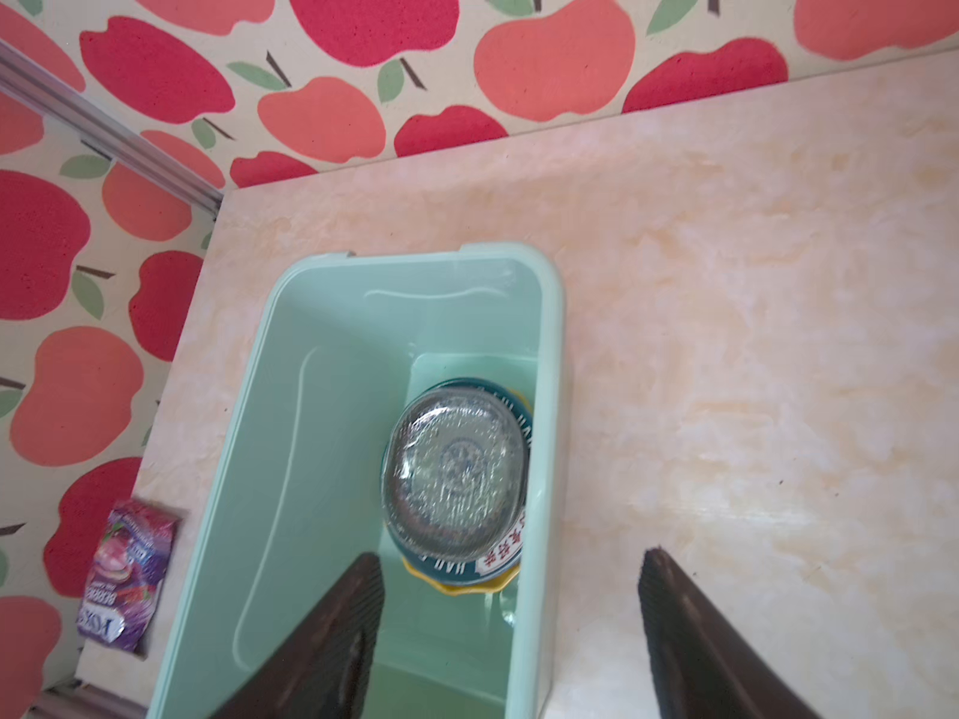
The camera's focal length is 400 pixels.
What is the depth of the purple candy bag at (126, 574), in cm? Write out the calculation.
Real size ≈ 9.5 cm
Edges: (92, 564), (160, 584)
Size in pixels = sqrt((160 - 92)^2 + (584 - 564)^2) = 71 px
Distance = focal length * real size / size in pixels = 400 * 9.5 / 71 = 53.5 cm
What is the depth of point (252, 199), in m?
0.699
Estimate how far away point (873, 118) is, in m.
0.409
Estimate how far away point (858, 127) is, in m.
0.410
